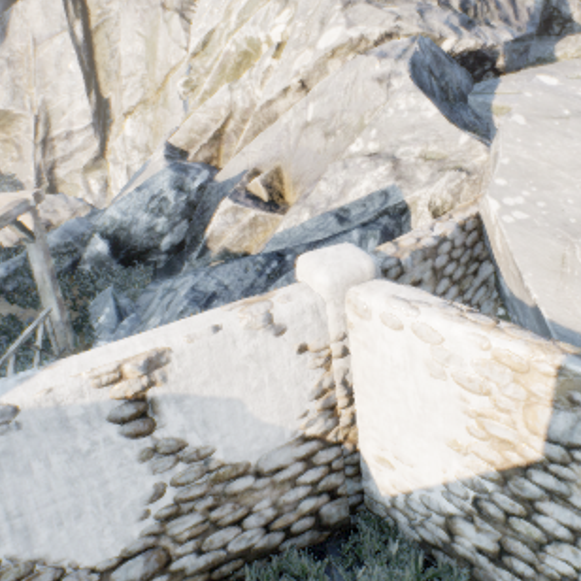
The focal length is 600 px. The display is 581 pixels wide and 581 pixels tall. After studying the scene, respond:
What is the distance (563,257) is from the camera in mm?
6193

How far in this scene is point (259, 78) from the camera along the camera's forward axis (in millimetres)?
15050

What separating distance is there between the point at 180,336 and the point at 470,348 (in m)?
2.59

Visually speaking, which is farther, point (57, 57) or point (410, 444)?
point (57, 57)

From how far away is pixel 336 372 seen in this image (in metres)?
6.34

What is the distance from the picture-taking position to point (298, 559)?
6.69 meters

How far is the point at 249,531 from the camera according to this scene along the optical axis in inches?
264

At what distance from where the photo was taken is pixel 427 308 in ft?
17.8

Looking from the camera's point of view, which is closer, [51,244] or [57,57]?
[51,244]

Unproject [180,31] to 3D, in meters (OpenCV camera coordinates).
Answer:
(-4.49, -10.77, 24.68)

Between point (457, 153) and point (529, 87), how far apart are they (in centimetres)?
149

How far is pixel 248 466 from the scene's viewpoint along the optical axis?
640 centimetres

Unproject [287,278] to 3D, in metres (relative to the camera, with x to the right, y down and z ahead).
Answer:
(-0.01, -0.20, 8.60)

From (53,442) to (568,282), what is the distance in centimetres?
504

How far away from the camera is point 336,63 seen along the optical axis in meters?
13.6

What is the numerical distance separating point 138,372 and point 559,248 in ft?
14.6

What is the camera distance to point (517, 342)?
4813 mm

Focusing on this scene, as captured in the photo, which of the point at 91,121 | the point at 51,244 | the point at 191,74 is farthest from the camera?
the point at 91,121

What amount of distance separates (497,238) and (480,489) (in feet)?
9.93

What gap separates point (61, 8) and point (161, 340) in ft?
106

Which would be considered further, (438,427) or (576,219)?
(576,219)

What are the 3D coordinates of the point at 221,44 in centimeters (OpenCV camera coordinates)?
(-263, -967, 2323)

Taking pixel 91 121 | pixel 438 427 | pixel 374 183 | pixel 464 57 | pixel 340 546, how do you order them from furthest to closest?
pixel 91 121 > pixel 464 57 > pixel 374 183 > pixel 340 546 > pixel 438 427
